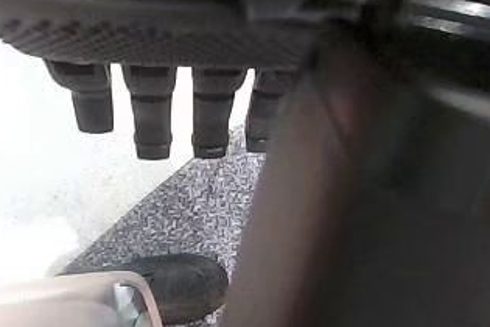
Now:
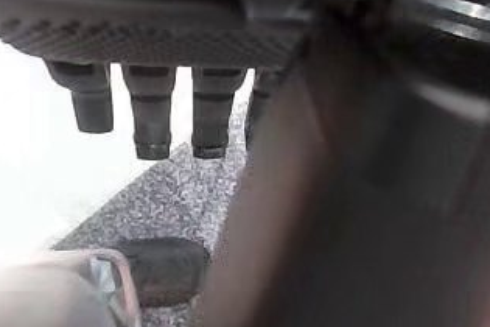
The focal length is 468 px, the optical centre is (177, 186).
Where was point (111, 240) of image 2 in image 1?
[124, 258]
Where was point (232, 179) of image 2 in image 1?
[245, 192]
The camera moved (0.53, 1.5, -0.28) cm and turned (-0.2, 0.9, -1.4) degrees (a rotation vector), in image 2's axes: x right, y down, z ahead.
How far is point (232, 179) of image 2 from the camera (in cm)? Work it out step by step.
Match in image 1: (245, 192)
Lens distortion: small
With the camera's turn undone = (245, 192) rotated by (0.2, -0.9, 1.4) degrees = (237, 192)
Shift in y = 192 − 179 = 13 px
Pixels from centre = 192 − 186 = 6 px
Depth = (focal length × move down − pixels from centre × move ahead) ÷ shift = (468 × 1.5 − 6 × (-0.28)) ÷ 13 = (702 − (-1.68)) ÷ 13 = 703.68 ÷ 13 = 54.1 cm
